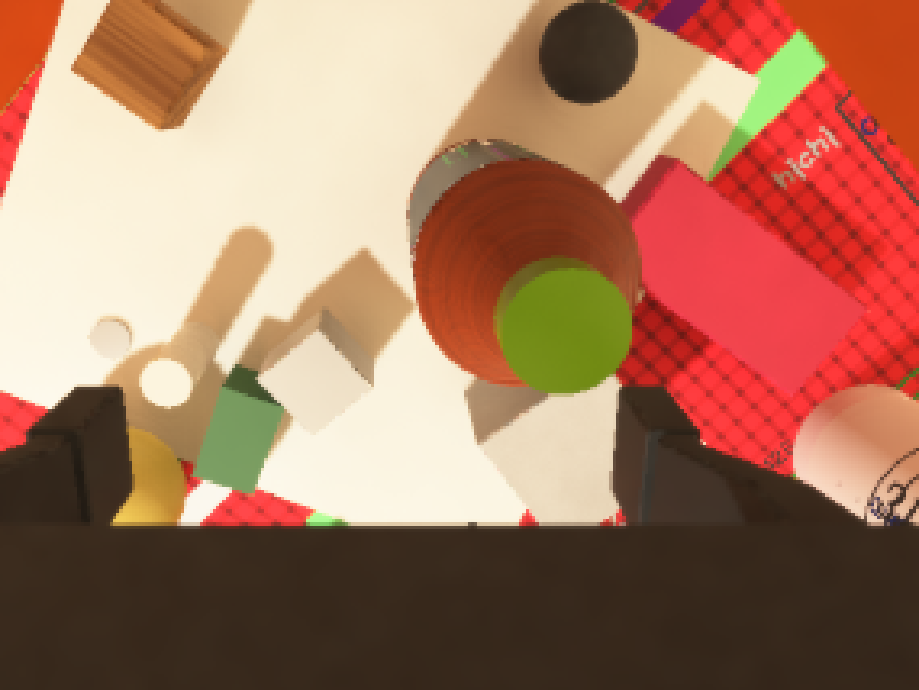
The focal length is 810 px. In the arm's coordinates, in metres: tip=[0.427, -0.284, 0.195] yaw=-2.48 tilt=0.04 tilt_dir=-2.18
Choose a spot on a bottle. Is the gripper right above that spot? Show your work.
Bottle: pixel (507, 233)
Spot straight below the gripper: (381, 262)
Gap right in the picture ≈ 0.034 m
Gap up in the picture ≈ 0.037 m
Picture right, in the arm's axes = (cos(yaw), sin(yaw)) = (cos(-2.48), sin(-2.48)) = (-0.789, -0.614)
Picture up, in the arm's axes = (-sin(yaw), cos(yaw)) = (0.614, -0.789)
Move = gap right × picture right + gap up × picture up = 0.034 × (-0.789, -0.614) + 0.037 × (0.614, -0.789) = (-0.004, -0.050) m
New position = tip + move = (0.427, -0.284) + (-0.004, -0.050) = (0.423, -0.334) m
Length of the move = √((-0.004)² + (-0.050)²) = 0.050 m
Lined up (within 0.02 m)? 0.050 ≥ 0.02, so no
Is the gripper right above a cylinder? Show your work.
Cylinder: pixel (178, 365)
Spot straight below the gripper: (381, 262)
Gap right in the picture ≈ -0.077 m
Gap up in the picture ≈ -0.029 m
Picture right, in the arm's axes = (cos(yaw), sin(yaw)) = (cos(-2.48), sin(-2.48)) = (-0.789, -0.614)
Picture up, in the arm's axes = (-sin(yaw), cos(yaw)) = (0.614, -0.789)
Move = gap right × picture right + gap up × picture up = -0.077 × (-0.789, -0.614) + (-0.029) × (0.614, -0.789) = (0.043, 0.070) m
New position = tip + move = (0.427, -0.284) + (0.043, 0.070) = (0.470, -0.214) m
Length of the move = √(0.043² + 0.070²) = 0.082 m
Lined up (within 0.02 m)? 0.082 ≥ 0.02, so no
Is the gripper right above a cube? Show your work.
Cube: pixel (317, 372)
Spot straight below the gripper: (381, 262)
Gap right in the picture ≈ -0.027 m
Gap up in the picture ≈ -0.039 m
Picture right, in the arm's axes = (cos(yaw), sin(yaw)) = (cos(-2.48), sin(-2.48)) = (-0.789, -0.614)
Picture up, in the arm's axes = (-sin(yaw), cos(yaw)) = (0.614, -0.789)
Move = gap right × picture right + gap up × picture up = -0.027 × (-0.789, -0.614) + (-0.039) × (0.614, -0.789) = (-0.003, 0.047) m
New position = tip + move = (0.427, -0.284) + (-0.003, 0.047) = (0.424, -0.237) m
Length of the move = √((-0.003)² + 0.047²) = 0.047 m
Lined up (within 0.02 m)? 0.047 ≥ 0.02, so no
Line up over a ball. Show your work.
Ball: pixel (588, 53)
Spot straight below the gripper: (381, 262)
Gap right in the picture ≈ 0.076 m
Gap up in the picture ≈ 0.085 m
Picture right, in the arm's axes = (cos(yaw), sin(yaw)) = (cos(-2.48), sin(-2.48)) = (-0.789, -0.614)
Picture up, in the arm's axes = (-sin(yaw), cos(yaw)) = (0.614, -0.789)
Move = gap right × picture right + gap up × picture up = 0.076 × (-0.789, -0.614) + 0.085 × (0.614, -0.789) = (-0.008, -0.114) m
New position = tip + move = (0.427, -0.284) + (-0.008, -0.114) = (0.419, -0.398) m
Length of the move = √((-0.008)² + (-0.114)²) = 0.114 m
Lined up to begin with (within 0.02 m)? 0.114 ≥ 0.02, so no
